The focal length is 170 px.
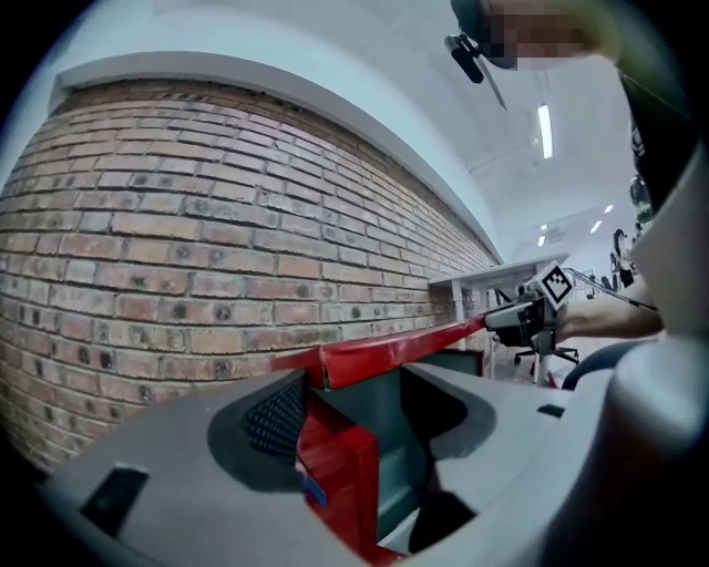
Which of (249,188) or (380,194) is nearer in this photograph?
(249,188)

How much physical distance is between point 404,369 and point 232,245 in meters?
0.409

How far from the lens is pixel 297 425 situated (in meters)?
0.069

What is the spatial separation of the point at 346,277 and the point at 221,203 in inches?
15.20

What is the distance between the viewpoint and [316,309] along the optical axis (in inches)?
16.56

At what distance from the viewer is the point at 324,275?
1.482 feet

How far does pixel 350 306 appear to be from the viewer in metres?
0.487

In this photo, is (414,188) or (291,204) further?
(414,188)

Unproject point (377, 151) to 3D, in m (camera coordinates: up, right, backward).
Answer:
(0.718, 0.121, -0.759)

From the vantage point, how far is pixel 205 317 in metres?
0.269

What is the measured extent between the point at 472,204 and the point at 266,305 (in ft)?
6.624

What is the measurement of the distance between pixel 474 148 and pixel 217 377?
3.950m

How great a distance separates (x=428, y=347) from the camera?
117 mm

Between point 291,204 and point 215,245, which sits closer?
point 215,245

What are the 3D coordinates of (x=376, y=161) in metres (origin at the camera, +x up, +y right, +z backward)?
(0.621, 0.108, -0.728)

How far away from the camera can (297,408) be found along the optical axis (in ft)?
0.236

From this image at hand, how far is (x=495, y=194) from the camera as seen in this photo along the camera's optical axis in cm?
287.5

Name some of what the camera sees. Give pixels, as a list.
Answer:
- red box wall (343, 475)
